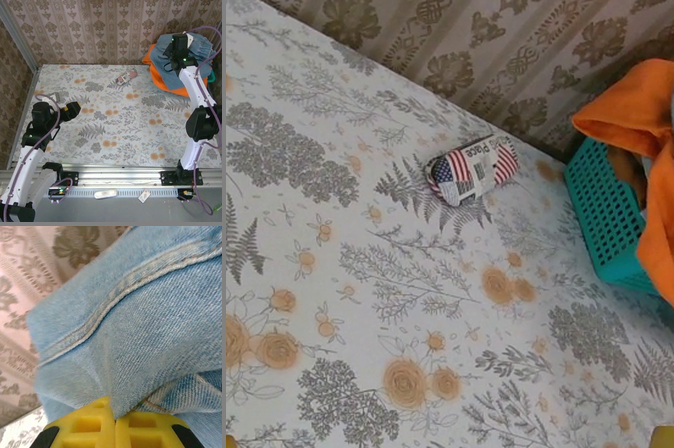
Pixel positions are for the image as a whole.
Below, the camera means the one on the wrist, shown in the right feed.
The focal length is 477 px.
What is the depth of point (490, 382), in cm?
44.0
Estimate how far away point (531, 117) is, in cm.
69.2
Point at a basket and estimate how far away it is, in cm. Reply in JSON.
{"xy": [598, 214], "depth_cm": 63.7}
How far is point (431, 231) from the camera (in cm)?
48.7
